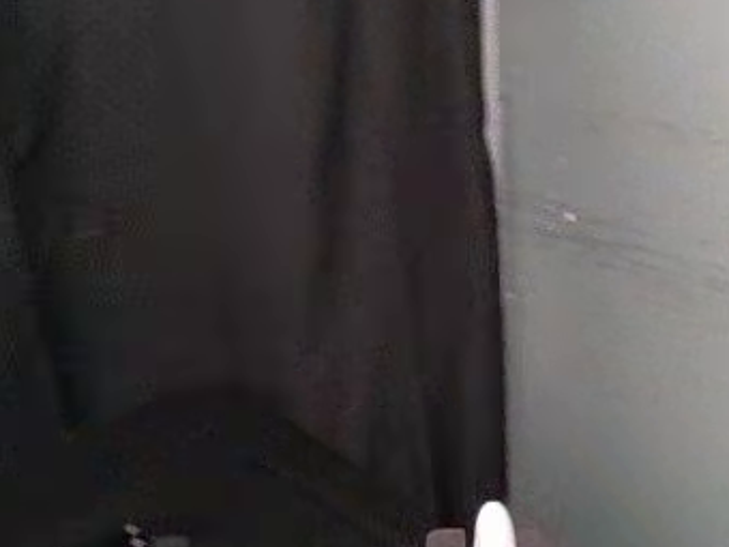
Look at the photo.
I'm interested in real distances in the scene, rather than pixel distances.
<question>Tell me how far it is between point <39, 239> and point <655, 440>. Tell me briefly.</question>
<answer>Best guess: 65.5 centimetres.</answer>
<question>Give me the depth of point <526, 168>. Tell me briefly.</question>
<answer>Estimated at 92.5 centimetres.</answer>
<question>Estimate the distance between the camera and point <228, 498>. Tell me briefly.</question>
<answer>Around 76.0 centimetres.</answer>
